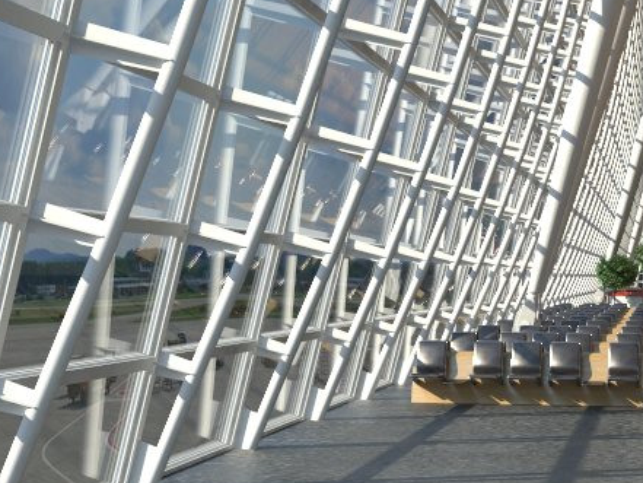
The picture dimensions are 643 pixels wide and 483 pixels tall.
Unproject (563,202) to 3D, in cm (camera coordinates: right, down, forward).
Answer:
(473, -77, 2490)

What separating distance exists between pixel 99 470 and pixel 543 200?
29.0 metres

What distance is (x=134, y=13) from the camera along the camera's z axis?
8.99m

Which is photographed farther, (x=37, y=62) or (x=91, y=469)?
(x=91, y=469)

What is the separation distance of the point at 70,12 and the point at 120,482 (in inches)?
172

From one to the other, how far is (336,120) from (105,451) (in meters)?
5.35

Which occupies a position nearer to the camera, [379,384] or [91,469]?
[91,469]

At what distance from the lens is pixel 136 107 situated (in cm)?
936

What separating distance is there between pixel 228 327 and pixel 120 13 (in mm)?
4444

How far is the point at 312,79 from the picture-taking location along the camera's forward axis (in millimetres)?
10390

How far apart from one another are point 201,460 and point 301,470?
3.96ft

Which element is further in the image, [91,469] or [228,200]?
[228,200]

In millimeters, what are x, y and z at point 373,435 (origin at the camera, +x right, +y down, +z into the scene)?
(590, 2179, 14347)

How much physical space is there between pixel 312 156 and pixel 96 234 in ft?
20.2

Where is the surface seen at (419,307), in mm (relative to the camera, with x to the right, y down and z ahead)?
(1707, 1147, 22328)

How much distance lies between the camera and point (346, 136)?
13.1 metres

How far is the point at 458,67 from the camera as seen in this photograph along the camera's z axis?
15.5 m

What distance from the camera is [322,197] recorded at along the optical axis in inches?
576

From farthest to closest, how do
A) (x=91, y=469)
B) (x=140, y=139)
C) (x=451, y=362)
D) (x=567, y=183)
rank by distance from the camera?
(x=567, y=183) > (x=451, y=362) > (x=91, y=469) > (x=140, y=139)

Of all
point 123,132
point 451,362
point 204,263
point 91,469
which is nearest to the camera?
point 123,132

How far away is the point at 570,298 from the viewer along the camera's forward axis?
180 ft

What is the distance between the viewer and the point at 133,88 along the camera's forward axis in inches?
364

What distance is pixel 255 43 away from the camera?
11.4 metres
